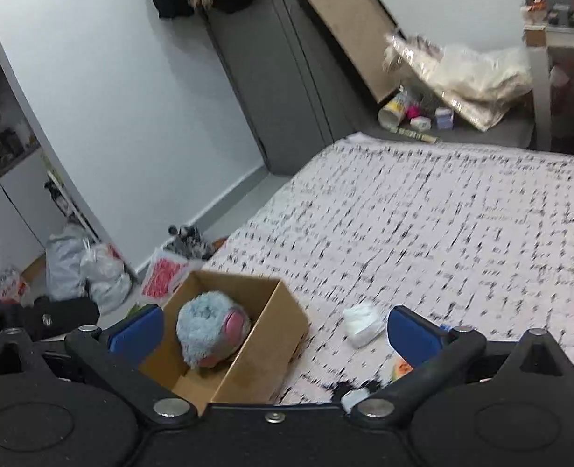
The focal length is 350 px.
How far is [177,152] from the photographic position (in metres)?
1.518

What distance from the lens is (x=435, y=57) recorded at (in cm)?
76.6

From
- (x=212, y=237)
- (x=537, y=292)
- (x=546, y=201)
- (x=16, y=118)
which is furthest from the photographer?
(x=16, y=118)

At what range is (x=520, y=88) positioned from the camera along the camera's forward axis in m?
0.597

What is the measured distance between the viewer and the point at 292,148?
1718 mm

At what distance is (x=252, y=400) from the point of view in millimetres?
323

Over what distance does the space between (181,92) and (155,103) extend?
14.8cm

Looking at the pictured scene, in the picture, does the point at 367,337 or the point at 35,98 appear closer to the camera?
the point at 367,337

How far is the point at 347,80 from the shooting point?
841mm

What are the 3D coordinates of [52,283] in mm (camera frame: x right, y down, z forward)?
(-1123, 249, 1389)

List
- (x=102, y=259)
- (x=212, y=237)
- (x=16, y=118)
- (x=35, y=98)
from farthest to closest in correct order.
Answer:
(x=16, y=118), (x=212, y=237), (x=102, y=259), (x=35, y=98)

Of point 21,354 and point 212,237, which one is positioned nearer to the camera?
point 21,354

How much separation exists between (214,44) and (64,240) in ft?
3.959

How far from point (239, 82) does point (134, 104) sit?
0.551m

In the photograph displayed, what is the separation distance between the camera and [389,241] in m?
0.497

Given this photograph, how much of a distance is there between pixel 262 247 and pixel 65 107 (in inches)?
43.17

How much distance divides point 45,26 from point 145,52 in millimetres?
480

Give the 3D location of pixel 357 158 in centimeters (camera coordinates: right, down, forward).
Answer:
(14.9, -15.7, 71.3)

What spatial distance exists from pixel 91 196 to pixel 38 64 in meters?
0.599

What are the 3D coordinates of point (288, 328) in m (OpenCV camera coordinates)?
(0.002, 0.106, 0.378)

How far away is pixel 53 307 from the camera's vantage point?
0.147 meters

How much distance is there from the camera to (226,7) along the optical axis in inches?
46.72

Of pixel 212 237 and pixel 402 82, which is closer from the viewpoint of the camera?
pixel 402 82
